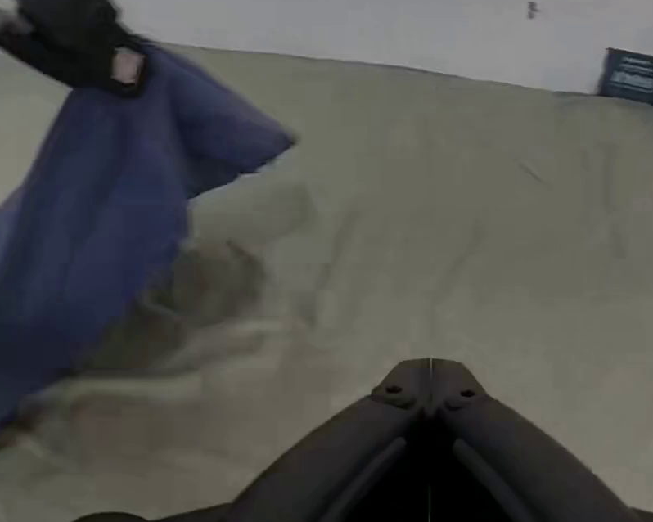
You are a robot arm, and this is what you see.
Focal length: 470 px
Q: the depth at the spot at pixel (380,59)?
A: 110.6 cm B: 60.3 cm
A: A
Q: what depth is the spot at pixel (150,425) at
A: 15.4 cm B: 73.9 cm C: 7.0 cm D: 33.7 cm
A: D
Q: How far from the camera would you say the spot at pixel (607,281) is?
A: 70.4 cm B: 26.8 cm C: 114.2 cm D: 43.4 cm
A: D
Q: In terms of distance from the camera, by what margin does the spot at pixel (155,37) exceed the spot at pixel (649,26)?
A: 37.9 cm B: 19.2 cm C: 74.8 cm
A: A
